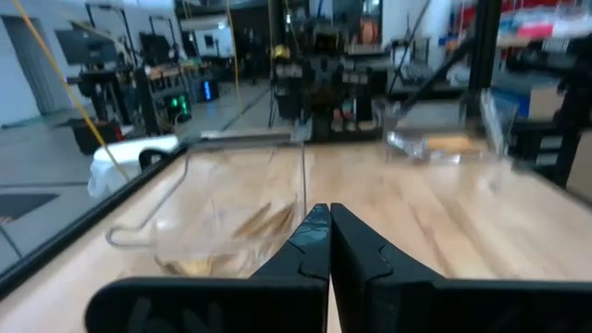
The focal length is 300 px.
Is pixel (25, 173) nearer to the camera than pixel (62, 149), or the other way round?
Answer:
pixel (25, 173)
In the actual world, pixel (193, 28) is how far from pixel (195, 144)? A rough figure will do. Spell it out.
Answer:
four hundred nineteen centimetres
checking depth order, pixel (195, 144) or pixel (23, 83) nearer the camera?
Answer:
pixel (195, 144)
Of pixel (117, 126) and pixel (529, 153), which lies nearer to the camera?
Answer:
pixel (529, 153)
